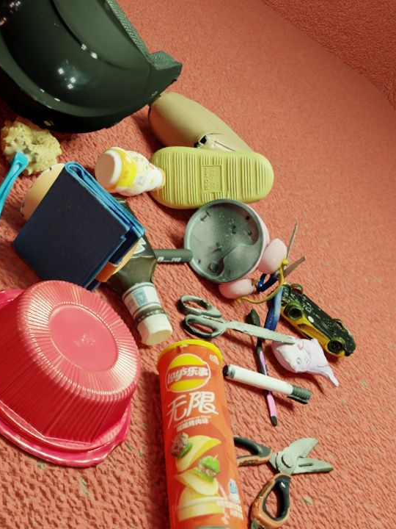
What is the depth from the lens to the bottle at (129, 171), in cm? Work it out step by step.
Edge pixels: (95, 165), (164, 182)
True size parallel to the image plane ≈ 10.1 cm
Size in pixels = √((164 − 95)² + (182 − 165)²) = 71 px
Focal length ≈ 670 px
Distance from the camera = focal length × true size ÷ size in pixels = 670 × 10.1 ÷ 71 = 95.3 cm
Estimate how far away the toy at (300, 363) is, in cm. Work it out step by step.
Edge pixels: (271, 343), (338, 385)
True size parallel to the image plane ≈ 11.0 cm
Size in pixels = √((338 − 271)² + (385 − 343)²) = 79 px
Distance from the camera = focal length × true size ÷ size in pixels = 670 × 11.0 ÷ 79 = 93.3 cm
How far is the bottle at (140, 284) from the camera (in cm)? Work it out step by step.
Edge pixels: (124, 264), (168, 338)
True size parallel to the image plane ≈ 10.2 cm
Size in pixels = √((168 − 124)² + (338 − 264)²) = 86 px
Distance from the camera = focal length × true size ÷ size in pixels = 670 × 10.2 ÷ 86 = 79.5 cm
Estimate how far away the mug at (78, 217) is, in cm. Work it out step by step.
Edge pixels: (32, 187), (118, 270)
True size parallel to the image plane ≈ 13.4 cm
Size in pixels = √((118 − 32)² + (270 − 187)²) = 120 px
Distance from the camera = focal length × true size ÷ size in pixels = 670 × 13.4 ÷ 120 = 74.8 cm
